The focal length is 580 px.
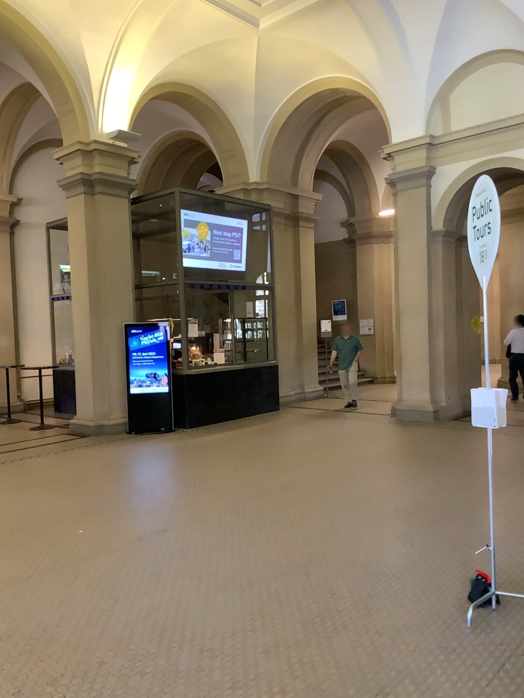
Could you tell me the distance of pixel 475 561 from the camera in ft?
12.7

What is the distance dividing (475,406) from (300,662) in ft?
5.36

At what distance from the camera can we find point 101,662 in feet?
9.51

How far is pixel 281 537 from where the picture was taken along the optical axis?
178 inches

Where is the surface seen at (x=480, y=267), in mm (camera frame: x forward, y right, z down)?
(3387, 1281, -433)

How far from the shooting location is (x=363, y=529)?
4.61 m

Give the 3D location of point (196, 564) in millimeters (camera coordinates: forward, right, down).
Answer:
(4043, -448, 1555)

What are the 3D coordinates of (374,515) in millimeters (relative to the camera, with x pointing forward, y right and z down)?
(4906, 956, 1472)

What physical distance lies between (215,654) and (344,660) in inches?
25.4

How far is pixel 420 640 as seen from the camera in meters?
2.99

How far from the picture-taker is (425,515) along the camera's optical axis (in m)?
4.81

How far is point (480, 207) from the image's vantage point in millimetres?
3215

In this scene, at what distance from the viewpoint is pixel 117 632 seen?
3.17m

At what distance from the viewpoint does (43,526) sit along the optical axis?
485cm
